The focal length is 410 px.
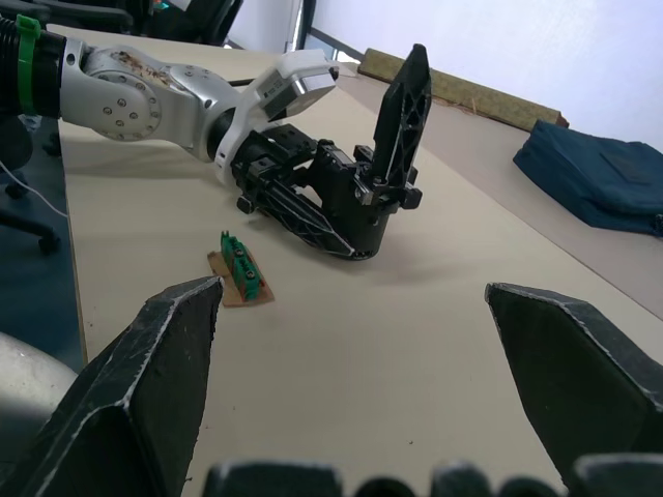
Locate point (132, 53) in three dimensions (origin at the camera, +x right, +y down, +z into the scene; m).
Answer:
(-0.147, -0.141, 0.287)

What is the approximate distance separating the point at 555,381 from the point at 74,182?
0.314 meters

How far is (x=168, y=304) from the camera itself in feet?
0.249

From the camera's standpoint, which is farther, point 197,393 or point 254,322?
point 254,322

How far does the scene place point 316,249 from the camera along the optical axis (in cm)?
28.6

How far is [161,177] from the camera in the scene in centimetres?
31.2

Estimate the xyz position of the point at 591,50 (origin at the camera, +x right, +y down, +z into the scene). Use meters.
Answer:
(0.515, -0.405, 0.820)

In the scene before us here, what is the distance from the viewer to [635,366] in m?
0.062

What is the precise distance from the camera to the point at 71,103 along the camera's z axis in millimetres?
270

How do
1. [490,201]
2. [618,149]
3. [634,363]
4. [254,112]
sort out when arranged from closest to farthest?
[634,363]
[254,112]
[490,201]
[618,149]

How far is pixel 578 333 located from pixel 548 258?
1.079ft

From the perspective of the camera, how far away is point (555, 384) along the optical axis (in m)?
0.077

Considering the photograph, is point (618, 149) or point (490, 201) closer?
point (490, 201)

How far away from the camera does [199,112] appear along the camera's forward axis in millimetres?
294

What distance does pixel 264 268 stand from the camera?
25.6cm

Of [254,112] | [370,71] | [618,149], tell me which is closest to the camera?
[254,112]

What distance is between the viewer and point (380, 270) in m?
0.284

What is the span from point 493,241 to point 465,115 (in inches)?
17.02

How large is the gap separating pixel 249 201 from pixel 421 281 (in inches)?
5.27

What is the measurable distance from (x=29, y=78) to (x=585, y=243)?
1.596ft

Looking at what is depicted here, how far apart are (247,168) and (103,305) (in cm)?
12.5

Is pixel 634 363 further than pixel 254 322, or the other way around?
pixel 254 322

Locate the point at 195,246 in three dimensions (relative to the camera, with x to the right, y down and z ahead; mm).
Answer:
(-90, -1, 257)
